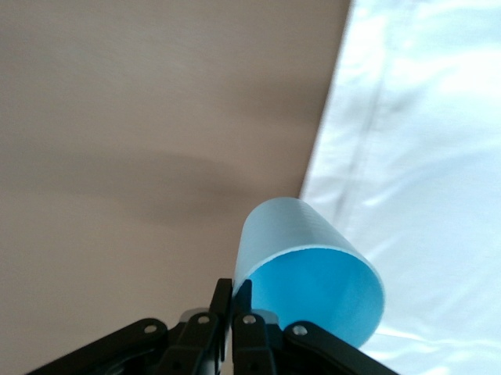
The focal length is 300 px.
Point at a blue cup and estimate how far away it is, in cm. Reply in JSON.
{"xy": [309, 269], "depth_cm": 22.5}
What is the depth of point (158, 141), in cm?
28.2
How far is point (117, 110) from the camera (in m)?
0.272
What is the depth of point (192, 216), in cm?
30.8
